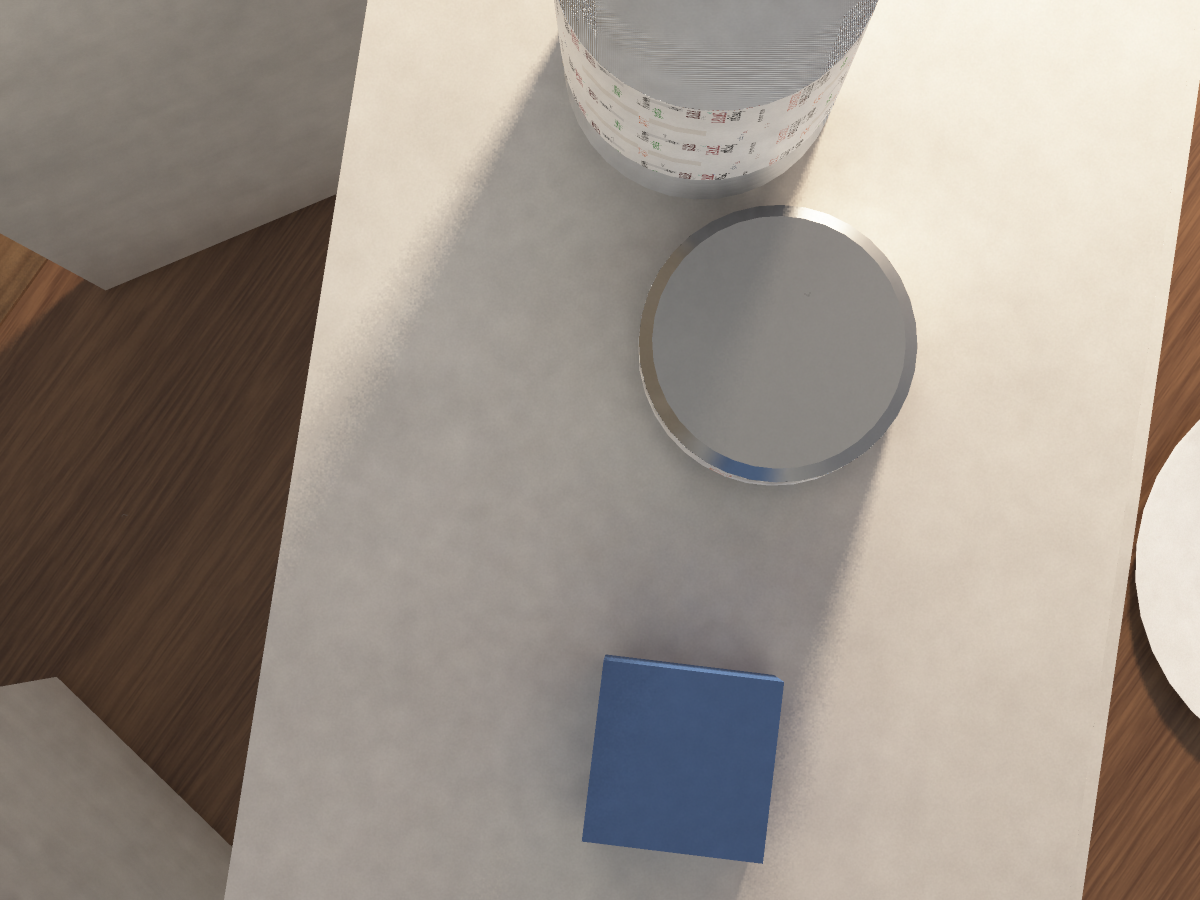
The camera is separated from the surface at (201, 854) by 133.2 centimeters.
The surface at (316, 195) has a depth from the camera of 140.5 centimeters.
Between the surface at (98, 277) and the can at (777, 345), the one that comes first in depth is the can at (777, 345).
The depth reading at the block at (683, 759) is 75.0 centimeters.
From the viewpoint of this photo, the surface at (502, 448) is 80.9 centimeters away.
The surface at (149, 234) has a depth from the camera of 132.4 centimeters.
